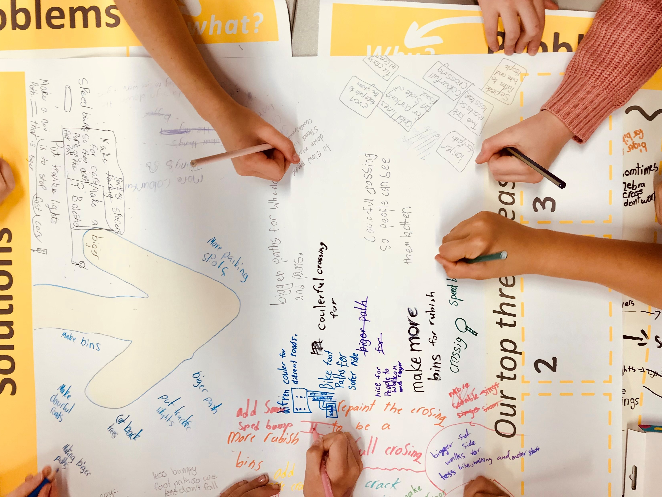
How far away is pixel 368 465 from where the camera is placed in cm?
78

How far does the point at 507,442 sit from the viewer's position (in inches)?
30.3

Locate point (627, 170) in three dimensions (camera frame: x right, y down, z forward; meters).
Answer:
(0.53, -0.14, 0.76)

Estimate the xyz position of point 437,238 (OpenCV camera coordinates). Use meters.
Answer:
(0.19, -0.02, 0.77)

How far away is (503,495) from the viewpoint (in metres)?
0.75

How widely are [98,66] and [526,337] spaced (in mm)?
894

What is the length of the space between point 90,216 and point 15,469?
1.54 ft

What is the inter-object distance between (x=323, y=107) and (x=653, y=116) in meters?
0.59

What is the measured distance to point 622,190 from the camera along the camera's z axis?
76 centimetres

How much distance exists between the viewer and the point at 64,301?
0.80m

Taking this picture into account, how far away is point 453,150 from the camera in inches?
30.1

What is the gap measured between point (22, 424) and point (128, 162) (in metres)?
0.50

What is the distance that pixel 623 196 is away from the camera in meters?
0.76

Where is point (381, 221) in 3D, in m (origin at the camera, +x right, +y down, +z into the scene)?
(0.09, -0.05, 0.77)

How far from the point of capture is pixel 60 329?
803 millimetres

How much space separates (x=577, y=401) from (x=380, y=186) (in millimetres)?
521

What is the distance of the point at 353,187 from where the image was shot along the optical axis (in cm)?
77

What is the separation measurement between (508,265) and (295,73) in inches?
19.4
